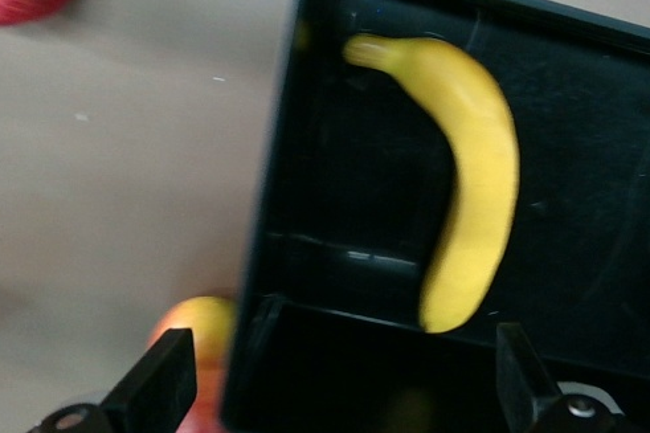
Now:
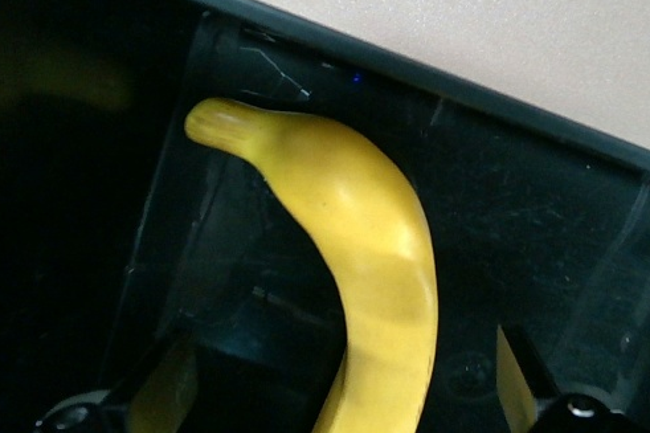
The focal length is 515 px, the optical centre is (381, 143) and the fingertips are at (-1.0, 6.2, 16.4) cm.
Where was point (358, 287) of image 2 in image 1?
[466, 139]
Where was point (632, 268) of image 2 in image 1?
[642, 123]
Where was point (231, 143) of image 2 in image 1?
[376, 62]
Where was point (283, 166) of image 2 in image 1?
[415, 68]
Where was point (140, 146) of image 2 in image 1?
[314, 72]
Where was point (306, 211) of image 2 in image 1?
[430, 98]
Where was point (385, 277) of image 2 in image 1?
[483, 130]
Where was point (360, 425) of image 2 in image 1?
[470, 231]
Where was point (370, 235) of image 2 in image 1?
[472, 105]
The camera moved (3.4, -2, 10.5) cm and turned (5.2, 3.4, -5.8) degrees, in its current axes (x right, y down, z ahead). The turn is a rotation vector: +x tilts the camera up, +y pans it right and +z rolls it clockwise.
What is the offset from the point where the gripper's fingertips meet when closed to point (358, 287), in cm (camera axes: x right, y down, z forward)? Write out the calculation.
Match in image 1: (466, 139)
Lens distortion: small
Corrected for the turn = (466, 139) rotated by (-5.2, -3.4, 5.8) degrees = (433, 193)
Disparity in y = 193 − 287 = -94 px
Pixels from centre = 193 − 143 = 50 px
Depth = (focal length × move down − pixels from centre × move ahead) ÷ disparity = (515 × (-2) − 50 × 10.5) ÷ (-94) = (-1030 − 525) ÷ (-94) = -1555 ÷ (-94) = 16.5 cm
Right of the camera = (x − centre x) × depth ÷ focal length = (358 − 381) × 16.5 ÷ 515 = -0.7 cm
Down from the camera = (y − centre y) × depth ÷ focal length = (287 − 143) × 16.5 ÷ 515 = 4.6 cm
From the fingertips = (right, down, depth) − fingertips = (-0.7, 4.6, 16.5) − (-1.0, 6.2, 16.4) = (0.3, -1.6, 0.1) cm
Would the fingertips close on that exact spot? maybe
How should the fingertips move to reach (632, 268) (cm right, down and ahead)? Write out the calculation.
Match in image 1: (642, 123)
Lens distortion: small
Corrected for the turn = (642, 123) rotated by (-5.2, -3.4, 5.8) degrees = (604, 194)
Disparity in y = 194 − 268 = -74 px
Pixels from centre = 194 − 143 = 51 px
Depth = (focal length × move down − pixels from centre × move ahead) ÷ disparity = (515 × (-2) − 51 × 10.5) ÷ (-74) = (-1030 − 535.5) ÷ (-74) = -1565.5 ÷ (-74) = 21.2 cm
Right of the camera = (x − centre x) × depth ÷ focal length = (632 − 381) × 21.2 ÷ 515 = 10.3 cm
Down from the camera = (y − centre y) × depth ÷ focal length = (268 − 143) × 21.2 ÷ 515 = 5.1 cm
From the fingertips = (right, down, depth) − fingertips = (10.3, 5.1, 21.2) − (-1.0, 6.2, 16.4) = (11.3, -1.1, 4.8) cm
Would the fingertips close on that exact spot? no
